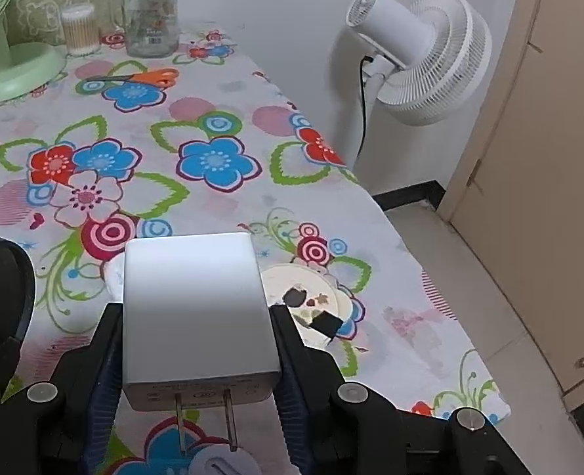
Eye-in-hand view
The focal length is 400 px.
Which one is closer to the lens, pixel (506, 9) or pixel (103, 376), in this image?
pixel (103, 376)
is pixel (384, 331) closer than 30 in to the camera
yes
Could you figure out which of pixel (25, 226) and pixel (456, 152) is farther away?
pixel (456, 152)
Need depth of pixel (399, 302) from the camera. Give it in inches.
about 12.2 in
